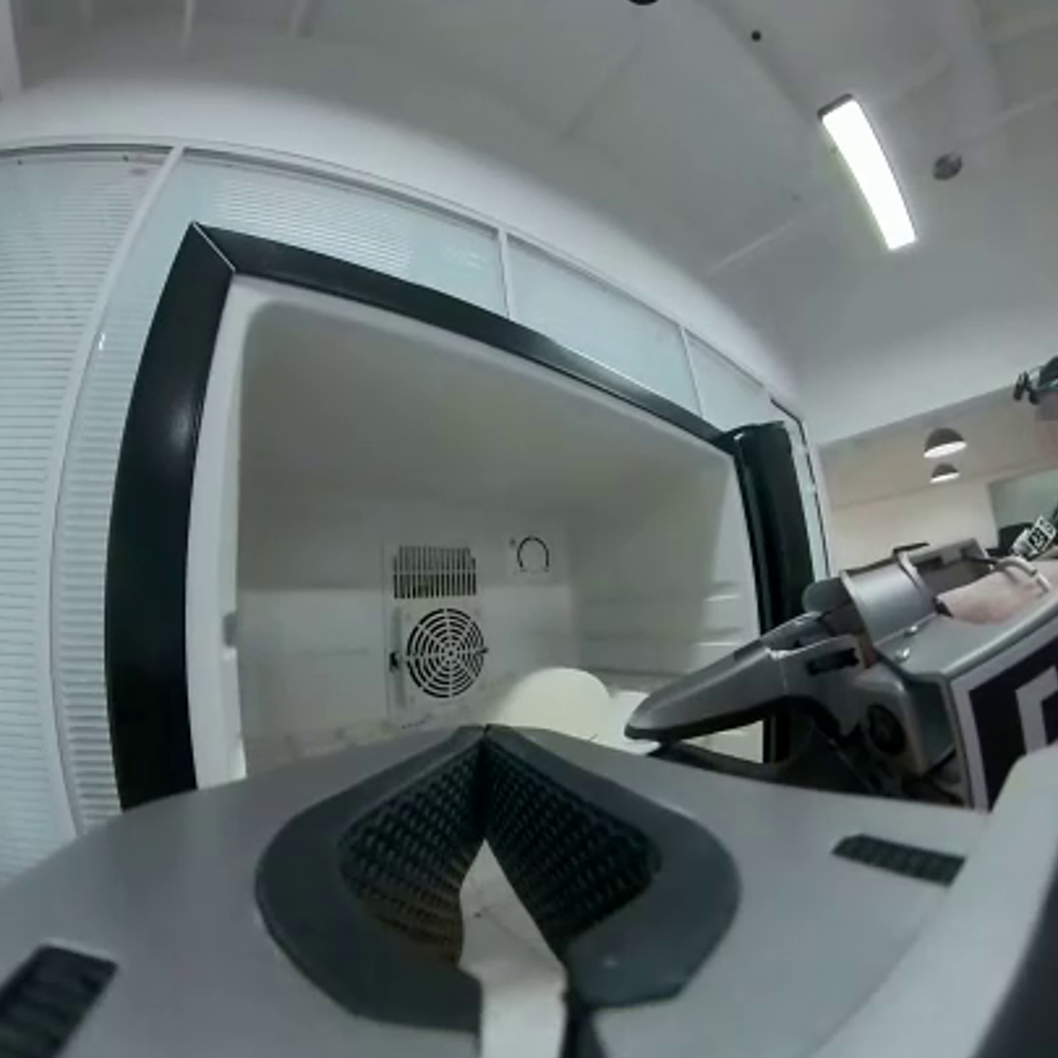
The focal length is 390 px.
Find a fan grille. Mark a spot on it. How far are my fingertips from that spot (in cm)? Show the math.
Where the fingertips would meet: at (509, 718), depth ≈ 11.0 cm
Fan grille: at (442, 651), depth ≈ 32.9 cm
Ahead = object depth - fingertip depth = 32.9 - 11.0 = 21.9 cm
Right of the fingertips ≈ -4.2 cm
Down from the fingertips ≈ 4.5 cm
Distance = √(ahead² + right² + down²) = √(21.9² + (-4.2)² + 4.5²) = 22.7 cm
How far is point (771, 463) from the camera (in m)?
0.286
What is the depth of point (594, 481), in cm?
31.7
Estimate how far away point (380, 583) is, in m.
0.318
